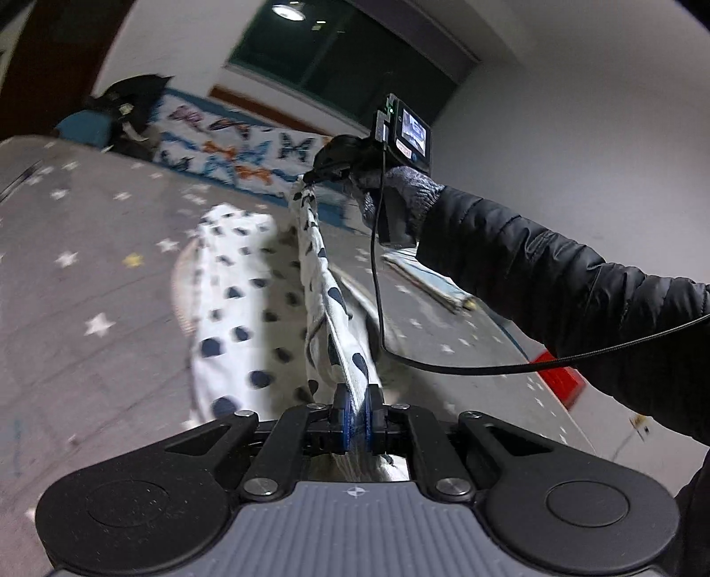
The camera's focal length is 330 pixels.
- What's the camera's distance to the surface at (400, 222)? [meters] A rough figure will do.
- ~0.4 meters
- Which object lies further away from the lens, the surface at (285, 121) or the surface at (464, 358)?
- the surface at (285, 121)
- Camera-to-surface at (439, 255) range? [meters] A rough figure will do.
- ~0.4 meters
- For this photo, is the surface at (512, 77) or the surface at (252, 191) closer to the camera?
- the surface at (252, 191)
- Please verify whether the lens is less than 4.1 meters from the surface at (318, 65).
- yep
